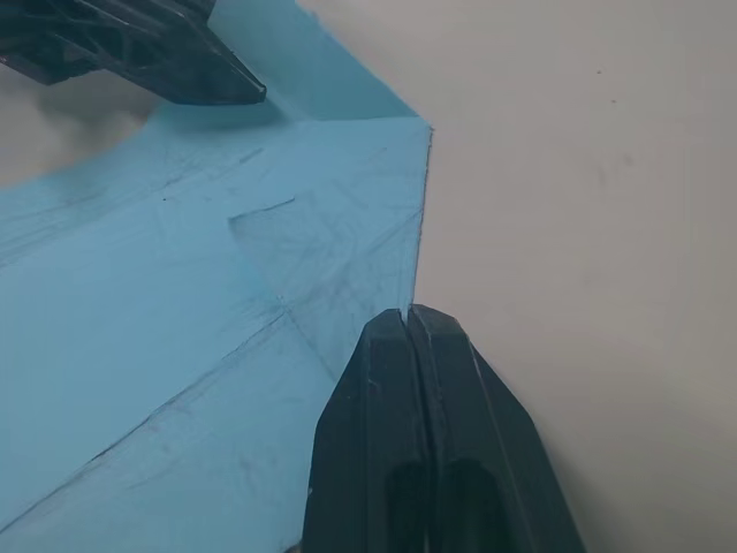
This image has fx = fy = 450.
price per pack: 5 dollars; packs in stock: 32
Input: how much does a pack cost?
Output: 5 dollars
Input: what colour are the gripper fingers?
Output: they're a dark, blackish colour.
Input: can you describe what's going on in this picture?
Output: a creased, light blue sheet that looks like paper lies on a pale, plain surface. dark gripper fingers reach in from the bottom, right by the sheet's edge, and another dark pointed gripper part is at the top left.
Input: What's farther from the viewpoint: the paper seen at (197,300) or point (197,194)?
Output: point (197,194)
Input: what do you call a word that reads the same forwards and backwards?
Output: a palindrome
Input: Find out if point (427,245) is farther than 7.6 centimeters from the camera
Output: Yes.
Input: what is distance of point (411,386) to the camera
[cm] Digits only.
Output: 6.8
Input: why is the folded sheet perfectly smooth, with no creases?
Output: it isn't smooth, it has visible creases
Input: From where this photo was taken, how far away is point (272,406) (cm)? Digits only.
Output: 9.1
